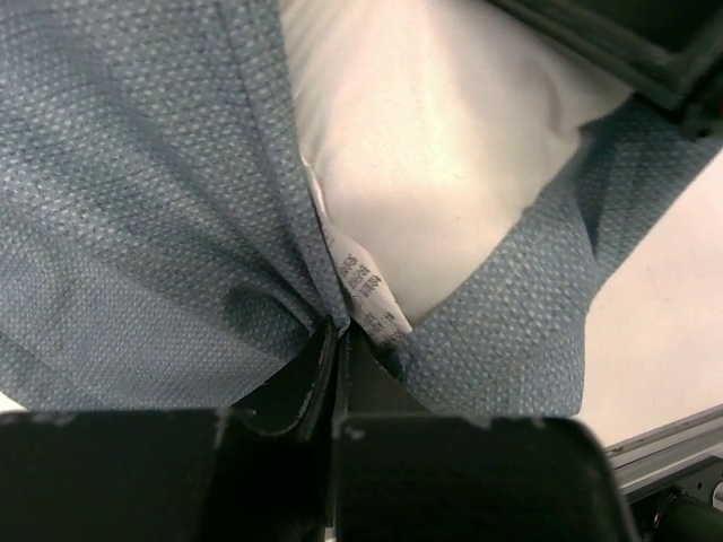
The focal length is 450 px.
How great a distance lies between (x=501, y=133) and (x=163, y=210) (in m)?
0.105

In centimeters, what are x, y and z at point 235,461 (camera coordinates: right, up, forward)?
(-1.0, -1.6, 3.7)

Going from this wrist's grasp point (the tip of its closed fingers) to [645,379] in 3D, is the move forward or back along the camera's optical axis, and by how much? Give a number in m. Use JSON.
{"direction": "forward", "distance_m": 0.240}

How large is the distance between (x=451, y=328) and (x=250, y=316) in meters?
0.068

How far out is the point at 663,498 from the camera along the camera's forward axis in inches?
15.57

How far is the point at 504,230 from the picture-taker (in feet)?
0.458

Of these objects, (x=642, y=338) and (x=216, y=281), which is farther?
(x=642, y=338)

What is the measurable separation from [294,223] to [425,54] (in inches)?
2.38

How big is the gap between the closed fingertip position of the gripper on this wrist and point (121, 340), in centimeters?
7.6

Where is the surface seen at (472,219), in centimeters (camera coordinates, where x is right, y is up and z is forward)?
(3.5, 1.7, 13.6)

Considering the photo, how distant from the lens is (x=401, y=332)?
0.142 m

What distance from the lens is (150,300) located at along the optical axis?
146 mm

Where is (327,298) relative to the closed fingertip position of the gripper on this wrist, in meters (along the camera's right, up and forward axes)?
(-0.005, 0.010, -0.008)

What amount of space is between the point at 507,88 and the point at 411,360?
8.7cm

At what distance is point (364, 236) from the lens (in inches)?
5.22

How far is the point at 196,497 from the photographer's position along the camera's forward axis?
0.098 feet

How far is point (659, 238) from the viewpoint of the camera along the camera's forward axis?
38.4 centimetres

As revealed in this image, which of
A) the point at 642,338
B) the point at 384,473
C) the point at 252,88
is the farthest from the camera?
the point at 642,338

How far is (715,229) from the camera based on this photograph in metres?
0.416

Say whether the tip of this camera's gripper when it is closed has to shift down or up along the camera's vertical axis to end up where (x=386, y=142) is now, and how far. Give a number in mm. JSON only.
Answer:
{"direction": "up", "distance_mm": 55}

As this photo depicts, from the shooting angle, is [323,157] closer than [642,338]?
Yes

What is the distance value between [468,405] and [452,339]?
0.022 m

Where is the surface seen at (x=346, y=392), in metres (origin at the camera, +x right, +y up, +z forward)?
(-0.002, -0.022, 0.086)

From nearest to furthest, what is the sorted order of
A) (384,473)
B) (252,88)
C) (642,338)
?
(384,473), (252,88), (642,338)

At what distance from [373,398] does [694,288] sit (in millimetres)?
451

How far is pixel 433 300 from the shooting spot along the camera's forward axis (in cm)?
14.3

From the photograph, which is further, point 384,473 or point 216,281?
point 216,281
